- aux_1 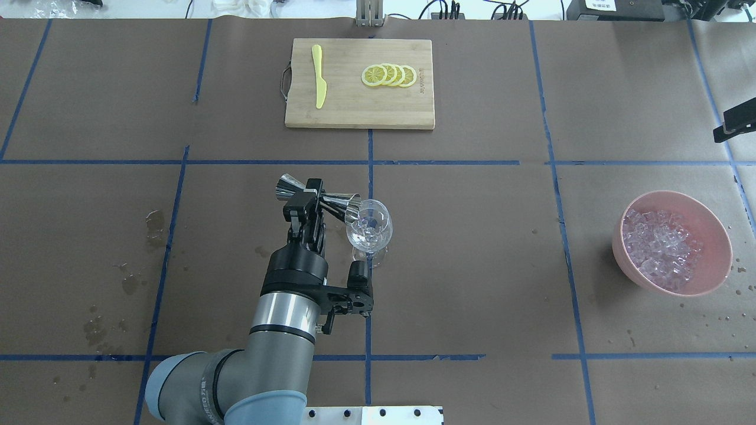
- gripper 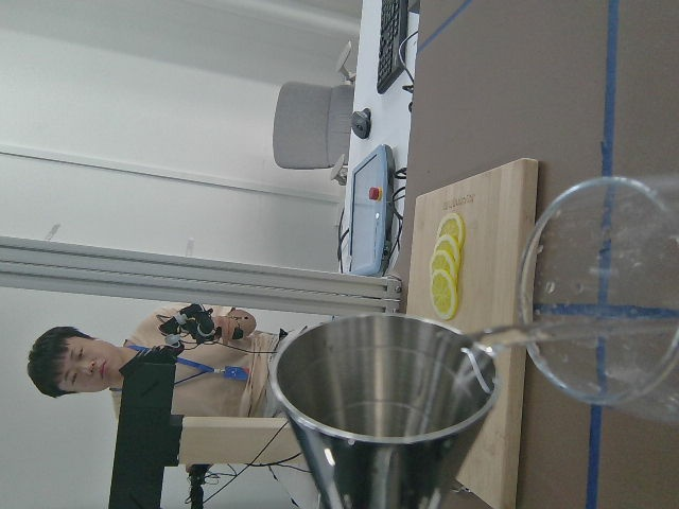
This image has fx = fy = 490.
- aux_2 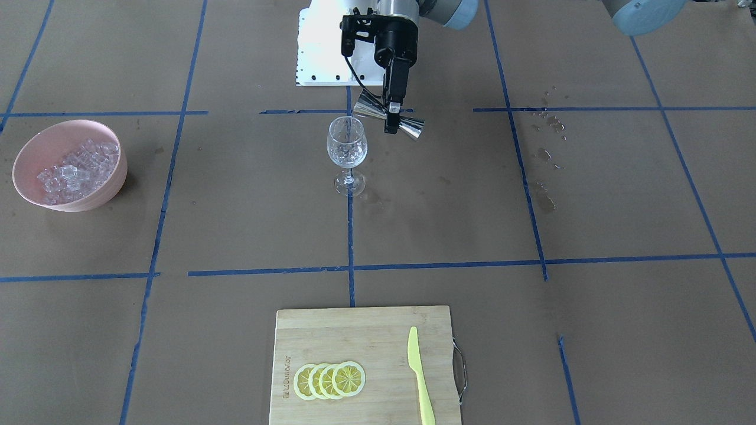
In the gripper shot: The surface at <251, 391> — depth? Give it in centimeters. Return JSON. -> {"value_cm": 173}
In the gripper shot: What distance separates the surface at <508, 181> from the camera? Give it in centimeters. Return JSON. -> {"value_cm": 49}
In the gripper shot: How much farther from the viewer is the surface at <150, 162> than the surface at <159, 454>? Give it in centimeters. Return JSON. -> {"value_cm": 130}
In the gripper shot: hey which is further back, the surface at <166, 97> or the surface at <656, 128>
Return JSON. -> {"value": "surface at <166, 97>"}
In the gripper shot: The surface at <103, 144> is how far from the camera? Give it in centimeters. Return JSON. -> {"value_cm": 246}
